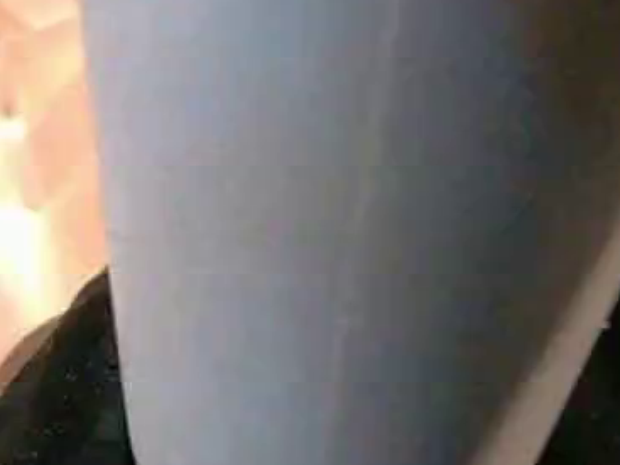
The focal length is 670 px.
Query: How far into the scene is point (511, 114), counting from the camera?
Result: roughly 0.041 meters
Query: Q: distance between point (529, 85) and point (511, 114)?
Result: roughly 0.002 meters
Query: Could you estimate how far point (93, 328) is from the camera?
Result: roughly 0.082 meters
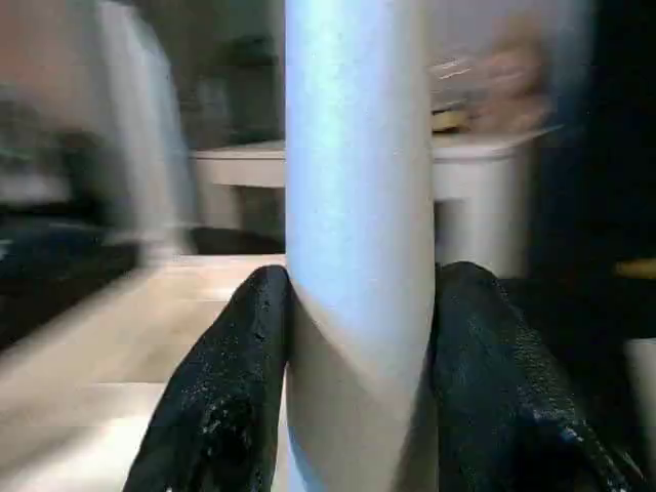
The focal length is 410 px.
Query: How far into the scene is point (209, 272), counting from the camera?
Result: roughly 0.630 meters
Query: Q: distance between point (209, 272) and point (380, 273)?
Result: roughly 0.581 meters
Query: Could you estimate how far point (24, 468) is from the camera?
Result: roughly 0.283 meters
